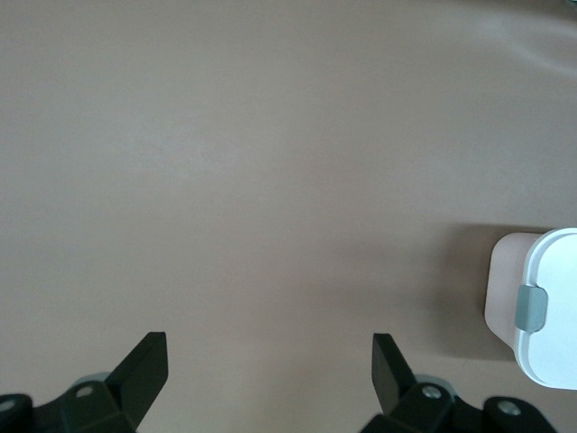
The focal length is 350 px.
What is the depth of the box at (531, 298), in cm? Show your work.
Actual span: about 21.5 cm
Endpoints: (531, 234), (531, 378)
Span in pixels = 378 - 234 = 144 px
Depth = focal length * actual span / span in pixels = 350 * 21.5 / 144 = 52.3 cm
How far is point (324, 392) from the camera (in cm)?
66.3
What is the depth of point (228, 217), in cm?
63.5
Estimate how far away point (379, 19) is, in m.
0.611
